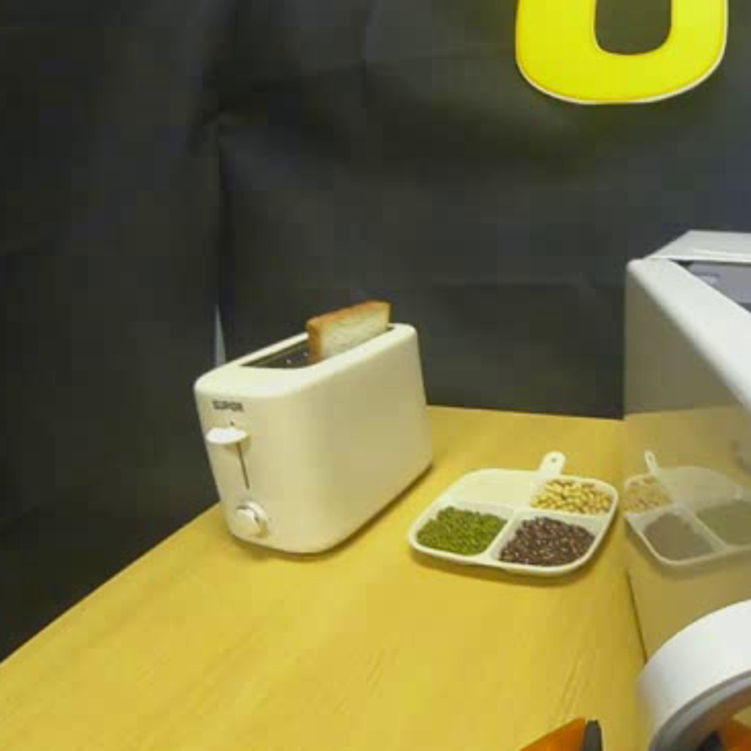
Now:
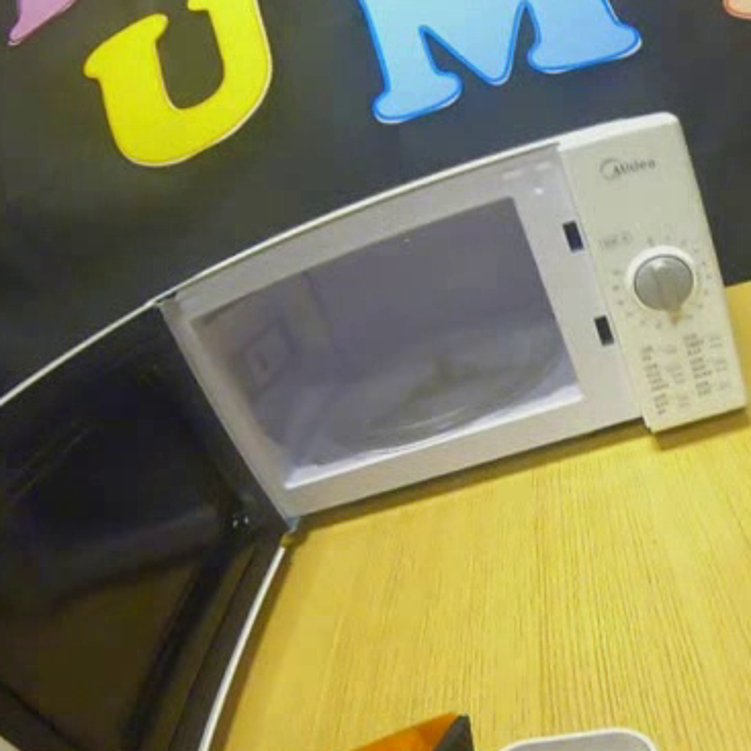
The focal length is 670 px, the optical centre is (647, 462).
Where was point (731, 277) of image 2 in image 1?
out of view
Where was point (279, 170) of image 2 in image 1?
[682, 159]
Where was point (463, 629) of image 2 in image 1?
out of view
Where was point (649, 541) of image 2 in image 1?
out of view
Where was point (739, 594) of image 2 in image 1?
out of view
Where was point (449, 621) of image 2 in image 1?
out of view
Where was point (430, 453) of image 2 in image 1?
out of view
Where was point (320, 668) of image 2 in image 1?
hidden
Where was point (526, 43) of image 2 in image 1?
out of view
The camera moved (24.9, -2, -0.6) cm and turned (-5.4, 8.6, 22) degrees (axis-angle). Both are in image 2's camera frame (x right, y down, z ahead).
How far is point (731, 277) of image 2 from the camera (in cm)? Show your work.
Same point in image 1: out of view, so can't triangulate
Estimated depth ≈ 82.8 cm
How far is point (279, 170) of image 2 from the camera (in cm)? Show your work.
Same point in image 1: (682, 159)
Lens distortion: too large to triangulate
Estimated depth ≈ 68.8 cm
